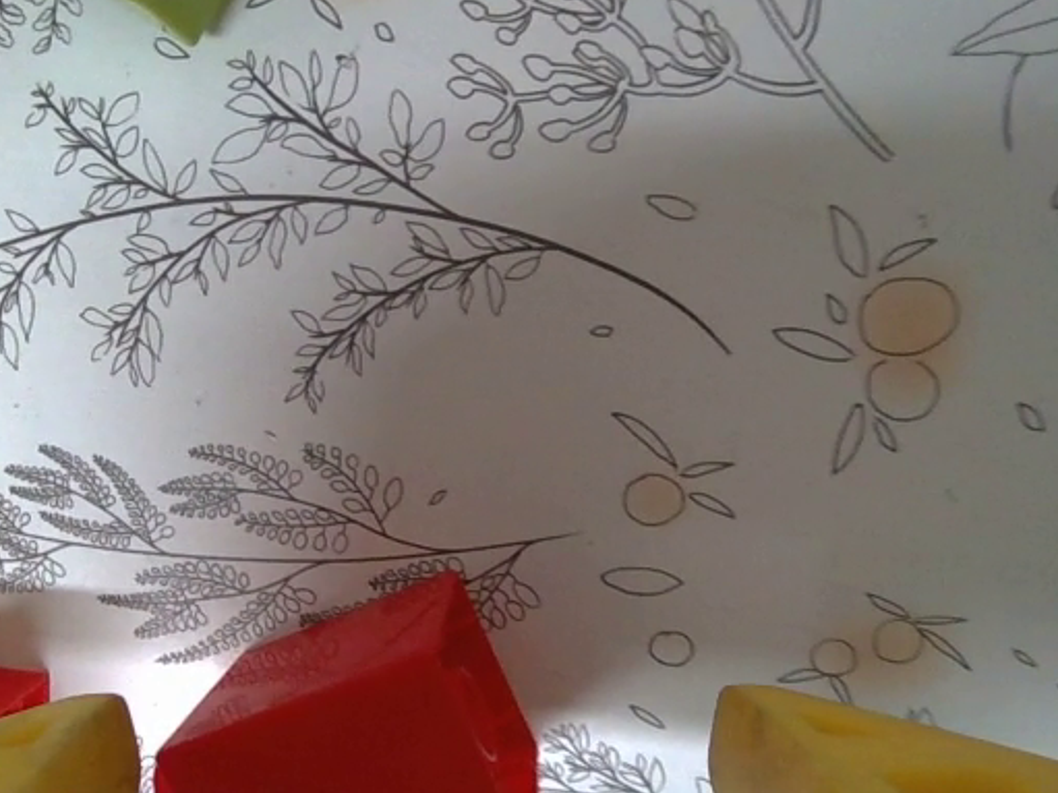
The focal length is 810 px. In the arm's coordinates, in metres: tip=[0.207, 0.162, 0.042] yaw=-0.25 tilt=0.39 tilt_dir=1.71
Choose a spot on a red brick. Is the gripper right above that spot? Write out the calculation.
Red brick: pixel (346, 762)
Going straight down, the gripper lands at: (424, 727)
Error right in the picture ≈ -0.009 m
Error up in the picture ≈ -0.004 m
Picture right, in the arm's axes = (cos(yaw), sin(yaw)) = (cos(-0.25), sin(-0.25)) = (0.969, -0.247)
Picture up, in the arm's axes = (-sin(yaw), cos(yaw)) = (0.247, 0.969)
Move = error right × picture right + error up × picture up = -0.009 × (0.969, -0.247) + (-0.004) × (0.247, 0.969) = (-0.010, -0.002) m
New position = tip + move = (0.207, 0.162) + (-0.010, -0.002) = (0.197, 0.160) m
Distance to move = √((-0.010)² + (-0.002)²) = 0.010 m
Lined up (within 0.02 m)? 0.010 < 0.02, so yes
